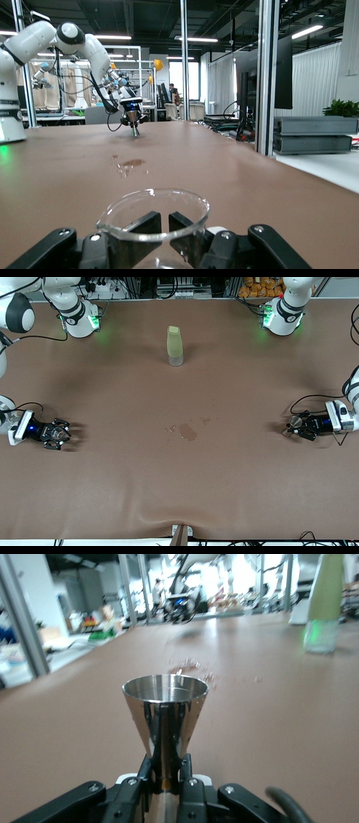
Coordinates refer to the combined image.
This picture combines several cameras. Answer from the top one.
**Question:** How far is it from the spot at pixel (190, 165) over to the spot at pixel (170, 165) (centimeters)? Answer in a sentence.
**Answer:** Measured in 3D, the distance from the spot at pixel (190, 165) to the spot at pixel (170, 165) is 5.4 cm.

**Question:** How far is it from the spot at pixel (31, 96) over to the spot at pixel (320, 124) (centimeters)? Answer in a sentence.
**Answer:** Measured in 3D, the distance from the spot at pixel (31, 96) to the spot at pixel (320, 124) is 176.5 cm.

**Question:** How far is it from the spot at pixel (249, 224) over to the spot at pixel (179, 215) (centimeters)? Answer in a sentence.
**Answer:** Measured in 3D, the distance from the spot at pixel (249, 224) to the spot at pixel (179, 215) is 21.5 cm.

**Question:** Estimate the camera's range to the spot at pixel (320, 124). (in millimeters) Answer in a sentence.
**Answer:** The spot at pixel (320, 124) appears at a camera distance of 709 mm.

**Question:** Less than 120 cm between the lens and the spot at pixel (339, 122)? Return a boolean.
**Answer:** true

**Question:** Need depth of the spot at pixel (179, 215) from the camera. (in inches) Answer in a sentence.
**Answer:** The spot at pixel (179, 215) sits 5.5 in from the camera.

